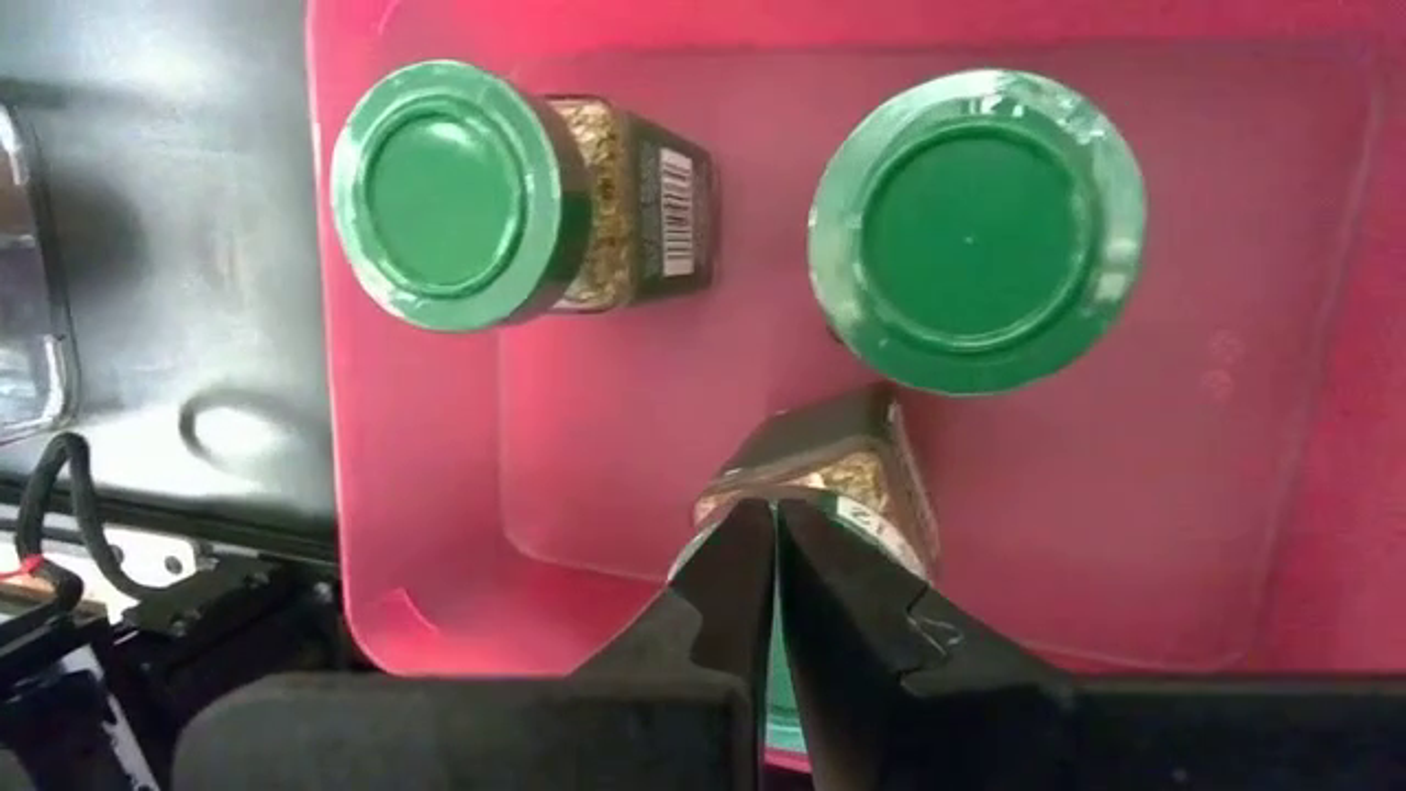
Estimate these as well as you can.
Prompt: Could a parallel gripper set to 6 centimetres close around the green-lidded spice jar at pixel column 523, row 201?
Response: yes

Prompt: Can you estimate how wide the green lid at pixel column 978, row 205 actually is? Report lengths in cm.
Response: 4.4 centimetres

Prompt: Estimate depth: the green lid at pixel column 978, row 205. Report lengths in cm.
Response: 9.8 centimetres

